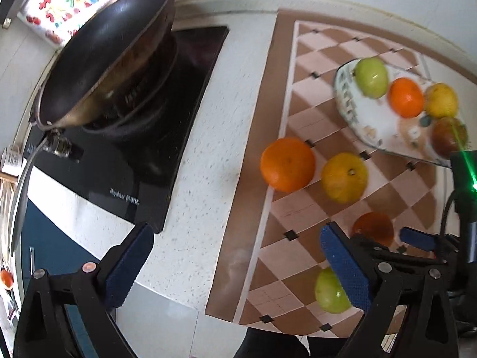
Prompt: If the arm swaps the places of the large orange seen at [287, 161] and the green apple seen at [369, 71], which way does the green apple travel in the image, left or right?
[1] left
[2] right
Response: 1

Prompt: After the large orange seen at [287, 161] and the green apple trade places, the large orange seen at [287, 161] ends up on which side of where it started in the image, right or left?
[1] right
[2] left
Response: 1

Prompt: If someone looks at this photo as it is, which side, left or right, should they search for the fruit plate seen at [375, 123]?
[1] right
[2] left
Response: 1

